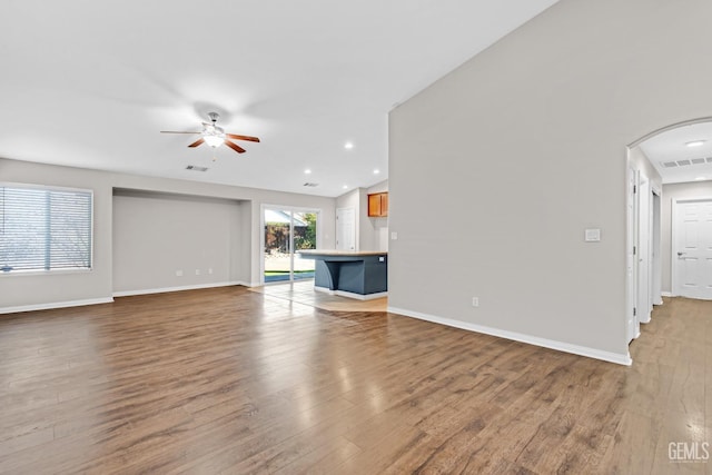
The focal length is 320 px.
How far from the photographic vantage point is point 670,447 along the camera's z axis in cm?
190

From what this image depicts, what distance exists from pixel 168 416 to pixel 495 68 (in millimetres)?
4967

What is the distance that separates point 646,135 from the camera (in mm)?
3092

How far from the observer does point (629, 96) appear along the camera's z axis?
3186 mm

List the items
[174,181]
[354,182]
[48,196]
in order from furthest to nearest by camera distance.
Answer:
[354,182] > [174,181] > [48,196]

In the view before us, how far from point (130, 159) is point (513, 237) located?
6.33 metres

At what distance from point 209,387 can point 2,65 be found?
3692 millimetres

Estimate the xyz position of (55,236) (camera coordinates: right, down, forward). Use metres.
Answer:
(-5.28, -0.02, 5.64)

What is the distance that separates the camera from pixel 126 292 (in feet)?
22.4

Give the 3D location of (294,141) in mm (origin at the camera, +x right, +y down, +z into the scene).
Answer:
(-1106, -1713, 5758)

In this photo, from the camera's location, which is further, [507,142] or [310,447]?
[507,142]

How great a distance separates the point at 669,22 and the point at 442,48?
83.7 inches

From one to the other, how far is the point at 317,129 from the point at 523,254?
3661 millimetres

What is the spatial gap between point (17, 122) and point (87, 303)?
328cm

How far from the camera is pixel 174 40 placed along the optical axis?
10.2ft

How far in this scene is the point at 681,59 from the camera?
2.93 metres

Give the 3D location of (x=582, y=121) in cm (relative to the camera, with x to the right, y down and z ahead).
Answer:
(243, -124, 345)

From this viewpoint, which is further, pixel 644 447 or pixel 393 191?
pixel 393 191

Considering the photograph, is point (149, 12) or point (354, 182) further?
point (354, 182)

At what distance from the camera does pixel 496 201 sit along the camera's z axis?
4.09 m

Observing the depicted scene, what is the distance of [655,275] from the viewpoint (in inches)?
224

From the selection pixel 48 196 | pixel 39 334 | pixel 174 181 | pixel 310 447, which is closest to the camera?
pixel 310 447

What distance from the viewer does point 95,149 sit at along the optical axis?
5.13m
